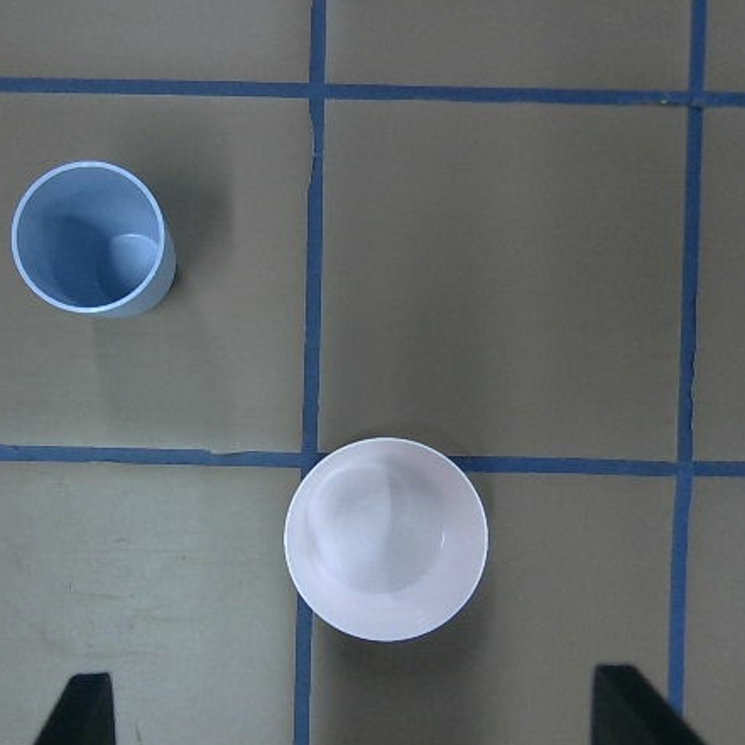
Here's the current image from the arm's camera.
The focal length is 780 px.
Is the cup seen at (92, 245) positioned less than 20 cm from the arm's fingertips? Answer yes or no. No.
